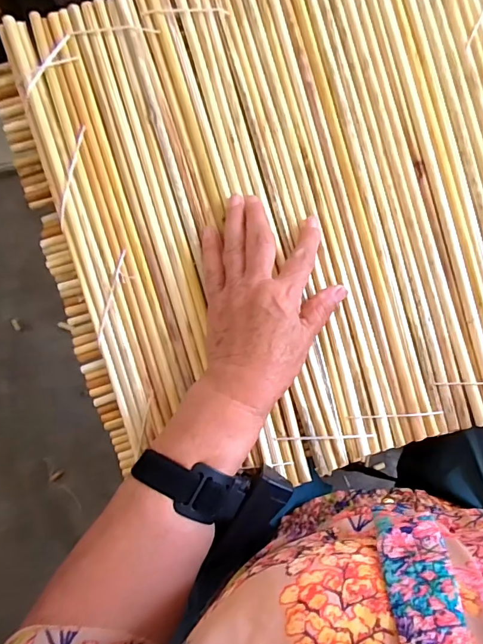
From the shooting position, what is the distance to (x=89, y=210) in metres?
0.39

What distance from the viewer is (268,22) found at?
400 millimetres

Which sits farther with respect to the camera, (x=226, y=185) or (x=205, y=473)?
(x=226, y=185)

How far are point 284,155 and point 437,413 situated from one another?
0.24 metres

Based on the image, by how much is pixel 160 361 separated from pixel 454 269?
248 millimetres

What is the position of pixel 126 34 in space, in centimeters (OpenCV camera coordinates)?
(-8.5, -21.8, 40.7)

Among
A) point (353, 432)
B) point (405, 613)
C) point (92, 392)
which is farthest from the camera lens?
point (92, 392)

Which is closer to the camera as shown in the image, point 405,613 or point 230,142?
point 405,613

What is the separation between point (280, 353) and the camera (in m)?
0.31

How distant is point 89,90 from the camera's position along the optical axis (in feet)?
1.33

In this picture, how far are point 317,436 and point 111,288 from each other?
203 mm

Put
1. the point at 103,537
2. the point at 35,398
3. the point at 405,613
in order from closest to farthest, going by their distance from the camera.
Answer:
the point at 405,613 < the point at 103,537 < the point at 35,398

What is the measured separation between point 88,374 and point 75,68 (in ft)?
0.80

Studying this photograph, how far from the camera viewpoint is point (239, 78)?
1.297ft

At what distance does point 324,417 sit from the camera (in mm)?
343

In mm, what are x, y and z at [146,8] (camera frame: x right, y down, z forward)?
(-69, -238, 410)

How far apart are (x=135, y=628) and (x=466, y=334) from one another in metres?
0.32

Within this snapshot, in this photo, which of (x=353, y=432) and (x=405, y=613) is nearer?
(x=405, y=613)

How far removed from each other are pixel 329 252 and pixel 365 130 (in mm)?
102

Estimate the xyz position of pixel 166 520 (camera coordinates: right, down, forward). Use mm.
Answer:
(-47, 130, 273)

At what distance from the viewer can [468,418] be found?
0.33 metres

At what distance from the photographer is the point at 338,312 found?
14.07 inches

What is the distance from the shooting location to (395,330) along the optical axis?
0.35 m
